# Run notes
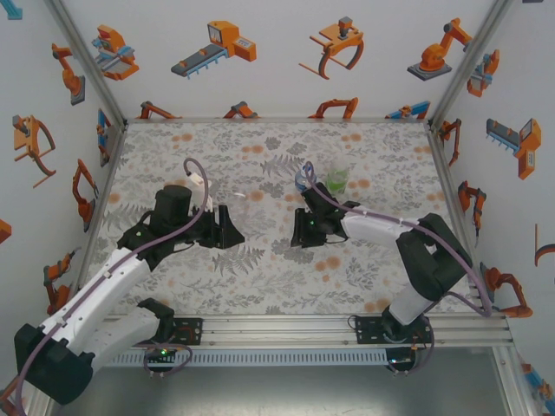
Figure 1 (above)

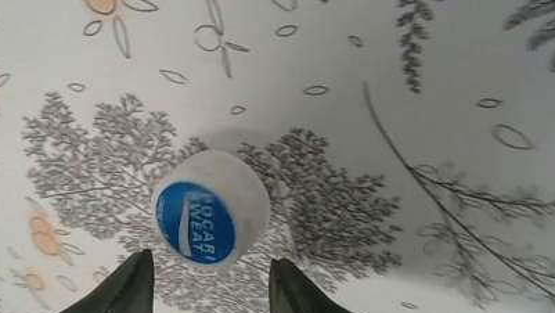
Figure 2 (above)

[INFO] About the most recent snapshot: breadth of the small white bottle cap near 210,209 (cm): 3.0
